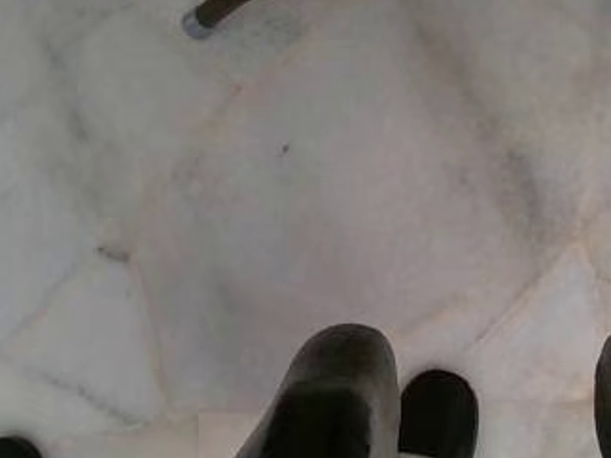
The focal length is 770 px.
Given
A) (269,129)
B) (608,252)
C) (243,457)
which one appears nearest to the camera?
(243,457)

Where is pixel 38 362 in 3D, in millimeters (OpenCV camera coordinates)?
(-237, 120, 696)

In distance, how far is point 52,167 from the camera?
0.736 metres

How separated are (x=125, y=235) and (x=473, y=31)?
36.2 centimetres

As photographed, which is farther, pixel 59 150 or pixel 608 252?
pixel 59 150

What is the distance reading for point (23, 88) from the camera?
762 mm

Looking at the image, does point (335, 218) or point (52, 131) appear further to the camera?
point (52, 131)

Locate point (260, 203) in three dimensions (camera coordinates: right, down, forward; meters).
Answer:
(-0.039, -0.022, 0.688)

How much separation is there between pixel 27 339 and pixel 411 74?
418 millimetres

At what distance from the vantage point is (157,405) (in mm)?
665

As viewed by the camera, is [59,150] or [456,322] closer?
[456,322]

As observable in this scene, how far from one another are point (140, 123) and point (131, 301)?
0.542 ft

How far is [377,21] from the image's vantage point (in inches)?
27.71

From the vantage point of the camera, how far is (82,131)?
739 millimetres

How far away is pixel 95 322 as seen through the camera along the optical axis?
0.694 m

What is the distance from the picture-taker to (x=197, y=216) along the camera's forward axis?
0.697m

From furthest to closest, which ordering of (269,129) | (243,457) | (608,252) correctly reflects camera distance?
(269,129) > (608,252) > (243,457)

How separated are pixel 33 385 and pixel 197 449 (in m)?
0.163

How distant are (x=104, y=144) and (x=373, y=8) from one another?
0.906 ft

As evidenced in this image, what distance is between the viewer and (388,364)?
92mm

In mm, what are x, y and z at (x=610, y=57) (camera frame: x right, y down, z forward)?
(266, -150, 655)

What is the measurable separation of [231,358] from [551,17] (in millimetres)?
411

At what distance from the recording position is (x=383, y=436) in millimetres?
75
